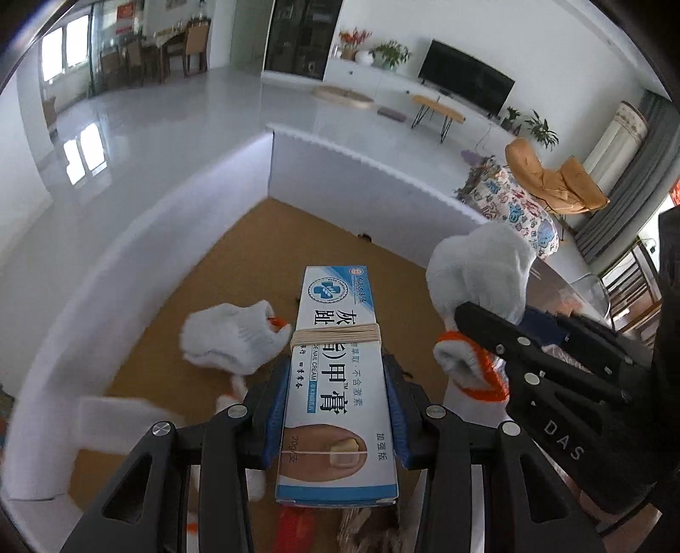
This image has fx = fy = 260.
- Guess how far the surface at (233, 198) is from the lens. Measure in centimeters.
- 25.3 centimeters
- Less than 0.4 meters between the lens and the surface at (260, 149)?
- Yes
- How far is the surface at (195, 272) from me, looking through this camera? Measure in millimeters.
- 248 millimeters
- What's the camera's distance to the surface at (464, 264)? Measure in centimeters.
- 12.4 centimeters
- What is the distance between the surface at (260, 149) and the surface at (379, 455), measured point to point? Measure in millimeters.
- 283 millimeters
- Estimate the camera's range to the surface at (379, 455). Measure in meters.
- 0.075 meters
